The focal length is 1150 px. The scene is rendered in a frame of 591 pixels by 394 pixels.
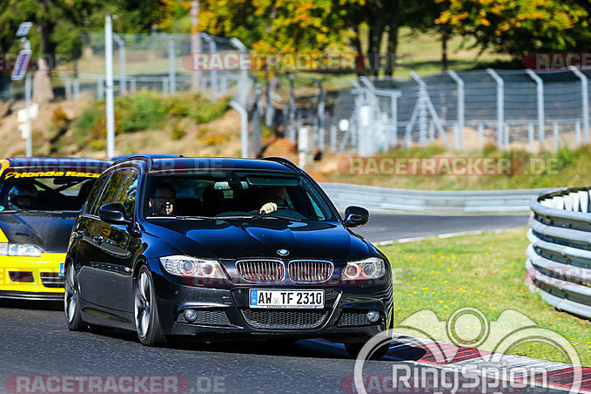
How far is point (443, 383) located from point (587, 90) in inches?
1213

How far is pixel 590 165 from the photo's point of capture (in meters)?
37.1

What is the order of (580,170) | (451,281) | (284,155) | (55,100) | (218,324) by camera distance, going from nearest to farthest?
1. (218,324)
2. (451,281)
3. (580,170)
4. (284,155)
5. (55,100)

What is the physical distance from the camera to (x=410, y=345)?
32.3ft

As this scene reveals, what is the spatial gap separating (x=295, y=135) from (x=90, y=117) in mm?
12873

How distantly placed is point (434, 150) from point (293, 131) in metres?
8.47

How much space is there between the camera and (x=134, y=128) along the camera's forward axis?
54.5 meters

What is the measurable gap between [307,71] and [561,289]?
117 feet

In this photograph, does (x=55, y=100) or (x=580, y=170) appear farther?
(x=55, y=100)

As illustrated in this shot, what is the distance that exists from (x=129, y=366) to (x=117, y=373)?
0.29m

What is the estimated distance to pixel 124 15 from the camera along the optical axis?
65.4m

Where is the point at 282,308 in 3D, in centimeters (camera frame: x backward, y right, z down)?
(-858, -10, 83)

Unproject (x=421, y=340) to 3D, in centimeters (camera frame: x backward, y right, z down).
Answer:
(-1013, 111, 126)

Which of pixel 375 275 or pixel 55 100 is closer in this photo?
pixel 375 275

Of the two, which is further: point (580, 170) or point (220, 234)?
point (580, 170)

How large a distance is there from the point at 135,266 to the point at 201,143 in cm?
4250

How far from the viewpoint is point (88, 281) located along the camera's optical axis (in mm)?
10222

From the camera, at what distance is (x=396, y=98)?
42107 millimetres

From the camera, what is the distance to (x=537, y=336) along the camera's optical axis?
10245 millimetres

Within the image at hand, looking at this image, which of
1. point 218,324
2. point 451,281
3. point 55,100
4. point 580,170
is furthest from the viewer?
point 55,100

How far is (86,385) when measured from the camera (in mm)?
7546

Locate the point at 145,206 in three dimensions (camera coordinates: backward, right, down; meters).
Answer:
(-9.70, -1.26, 0.08)

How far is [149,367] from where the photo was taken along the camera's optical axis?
825 cm
